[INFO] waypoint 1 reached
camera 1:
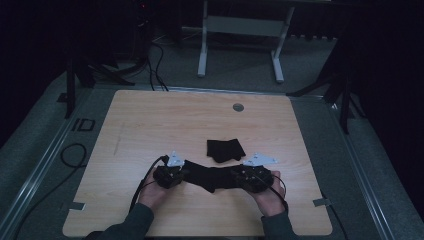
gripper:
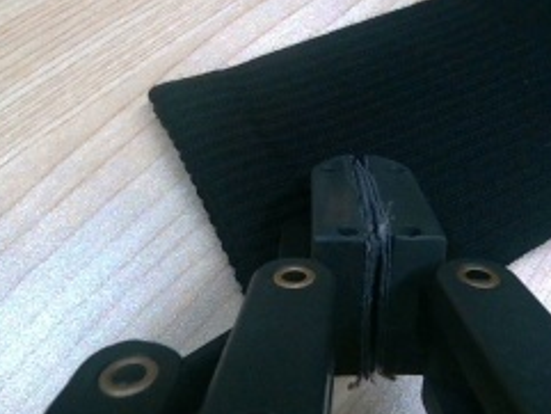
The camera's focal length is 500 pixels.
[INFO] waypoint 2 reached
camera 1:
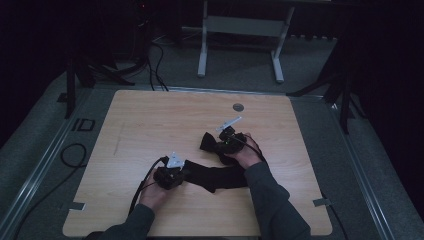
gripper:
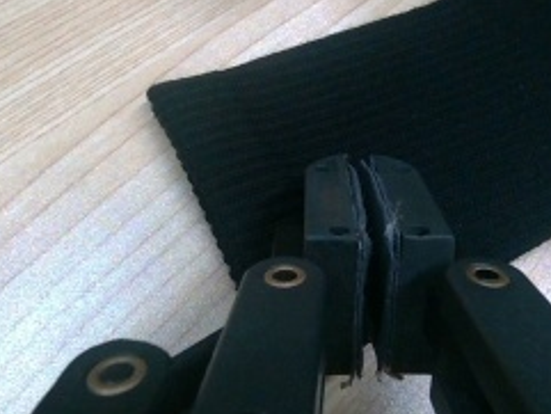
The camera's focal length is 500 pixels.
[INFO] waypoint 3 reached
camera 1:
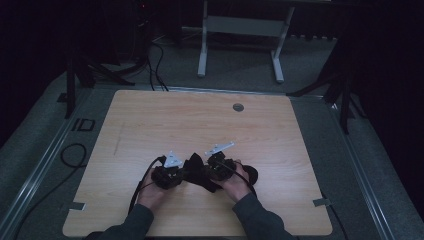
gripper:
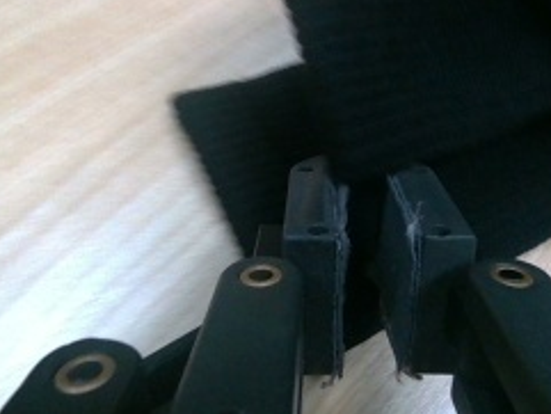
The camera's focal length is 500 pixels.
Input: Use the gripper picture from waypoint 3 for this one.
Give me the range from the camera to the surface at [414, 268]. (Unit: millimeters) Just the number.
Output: 67
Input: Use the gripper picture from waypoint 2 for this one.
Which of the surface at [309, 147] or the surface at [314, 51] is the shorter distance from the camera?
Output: surface at [309, 147]
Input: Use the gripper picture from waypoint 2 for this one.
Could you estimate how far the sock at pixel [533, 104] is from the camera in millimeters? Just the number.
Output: 113
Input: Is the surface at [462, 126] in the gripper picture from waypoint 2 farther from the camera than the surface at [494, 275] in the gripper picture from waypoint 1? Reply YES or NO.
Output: YES
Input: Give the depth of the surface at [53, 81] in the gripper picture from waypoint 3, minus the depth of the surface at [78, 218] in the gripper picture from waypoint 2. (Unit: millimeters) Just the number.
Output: 25
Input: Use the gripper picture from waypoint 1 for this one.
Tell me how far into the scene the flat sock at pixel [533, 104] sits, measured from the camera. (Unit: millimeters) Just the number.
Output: 123
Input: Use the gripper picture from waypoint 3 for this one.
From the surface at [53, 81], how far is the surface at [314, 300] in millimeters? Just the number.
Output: 107
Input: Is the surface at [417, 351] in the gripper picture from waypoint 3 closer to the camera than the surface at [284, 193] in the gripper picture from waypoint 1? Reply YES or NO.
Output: YES
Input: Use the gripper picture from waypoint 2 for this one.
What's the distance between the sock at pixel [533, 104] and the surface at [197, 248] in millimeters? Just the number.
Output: 86
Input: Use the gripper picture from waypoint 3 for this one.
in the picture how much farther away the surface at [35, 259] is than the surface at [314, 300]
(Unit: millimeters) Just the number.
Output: 48
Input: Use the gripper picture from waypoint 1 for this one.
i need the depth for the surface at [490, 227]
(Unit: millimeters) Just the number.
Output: 110
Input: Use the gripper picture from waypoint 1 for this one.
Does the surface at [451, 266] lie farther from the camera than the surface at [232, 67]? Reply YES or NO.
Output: NO
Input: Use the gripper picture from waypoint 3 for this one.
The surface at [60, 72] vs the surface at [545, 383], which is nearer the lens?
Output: surface at [545, 383]
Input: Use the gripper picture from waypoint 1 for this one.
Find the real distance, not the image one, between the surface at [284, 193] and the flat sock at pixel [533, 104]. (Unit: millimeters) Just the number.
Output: 71
